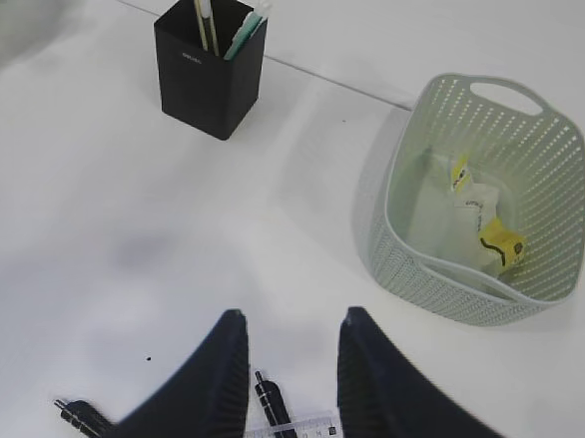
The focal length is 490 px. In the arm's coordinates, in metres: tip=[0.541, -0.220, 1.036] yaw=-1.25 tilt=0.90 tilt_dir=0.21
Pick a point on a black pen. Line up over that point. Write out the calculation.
Black pen: pixel (276, 404)
Spot straight below the gripper: (235, 417)
Offset right in the picture ≈ 0.028 m
Offset up in the picture ≈ 0.009 m
Picture right, in the arm's axes = (cos(yaw), sin(yaw)) = (cos(-1.25), sin(-1.25)) = (0.315, -0.949)
Picture up, in the arm's axes = (-sin(yaw), cos(yaw)) = (0.949, 0.315)
Move = offset right × picture right + offset up × picture up = 0.028 × (0.315, -0.949) + 0.009 × (0.949, 0.315) = (0.017, -0.024) m
Target = tip + move = (0.541, -0.220) + (0.017, -0.024) = (0.558, -0.244) m
Length of the move = √(0.017² + (-0.024)²) = 0.029 m
Lined up already (within 0.02 m)? 0.029 ≥ 0.02, so no
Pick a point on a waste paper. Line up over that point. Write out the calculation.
Waste paper: pixel (479, 214)
Spot straight below the gripper: (235, 417)
Offset right in the picture ≈ 0.225 m
Offset up in the picture ≈ 0.180 m
Picture right, in the arm's axes = (cos(yaw), sin(yaw)) = (cos(-1.25), sin(-1.25)) = (0.315, -0.949)
Picture up, in the arm's axes = (-sin(yaw), cos(yaw)) = (0.949, 0.315)
Move = offset right × picture right + offset up × picture up = 0.225 × (0.315, -0.949) + 0.180 × (0.949, 0.315) = (0.242, -0.157) m
Target = tip + move = (0.541, -0.220) + (0.242, -0.157) = (0.783, -0.377) m
Length of the move = √(0.242² + (-0.157)²) = 0.288 m
Lined up already (within 0.02 m)? 0.288 ≥ 0.02, so no
